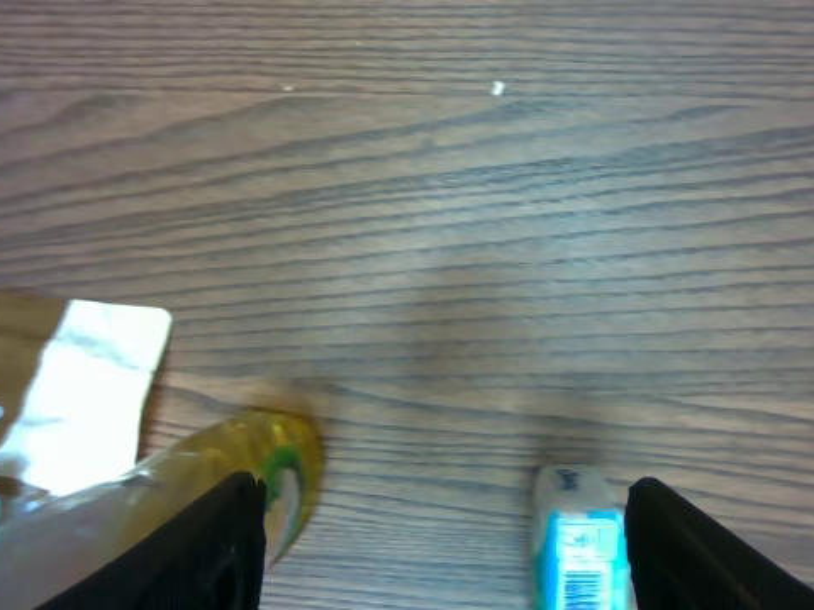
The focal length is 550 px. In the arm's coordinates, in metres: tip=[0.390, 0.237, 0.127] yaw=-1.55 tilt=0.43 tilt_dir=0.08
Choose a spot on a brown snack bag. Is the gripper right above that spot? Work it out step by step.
Brown snack bag: pixel (41, 363)
Spot straight below the gripper: (468, 387)
Gap right in the image ~ -0.172 m
Gap up in the image ~ 0.010 m
Image right, in the arm's axes = (cos(yaw), sin(yaw)) = (cos(-1.55), sin(-1.55)) = (0.021, -1.000)
Image up, in the arm's axes = (-sin(yaw), cos(yaw)) = (1.000, 0.021)
Move = gap right * image right + gap up * image up = -0.172 * (0.021, -1.000) + 0.010 * (1.000, 0.021) = (0.006, 0.172) m
New position = tip + move = (0.390, 0.237) + (0.006, 0.172) = (0.396, 0.409) m
Length of the move = sqrt(0.006**2 + 0.172**2) = 0.172 m
Lined up (within 0.02 m)? 0.172 >= 0.02, so no
